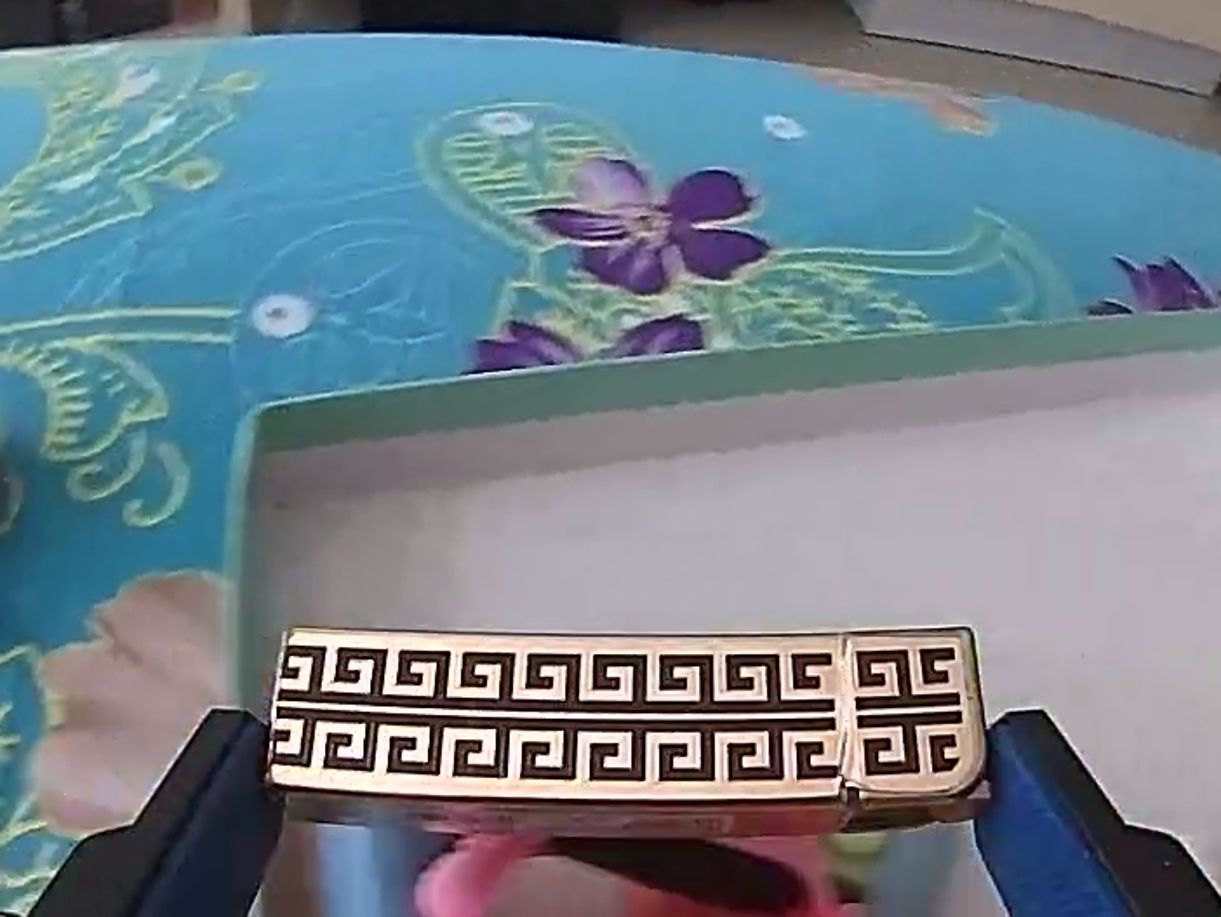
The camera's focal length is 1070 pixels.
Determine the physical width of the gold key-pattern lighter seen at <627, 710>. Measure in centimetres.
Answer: 2.2 cm
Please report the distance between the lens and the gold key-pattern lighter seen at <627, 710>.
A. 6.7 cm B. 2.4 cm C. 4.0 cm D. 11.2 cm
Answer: D
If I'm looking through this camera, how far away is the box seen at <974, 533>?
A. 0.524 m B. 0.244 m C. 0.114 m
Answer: B
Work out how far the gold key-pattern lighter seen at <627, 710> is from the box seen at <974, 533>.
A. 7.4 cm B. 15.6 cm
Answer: B
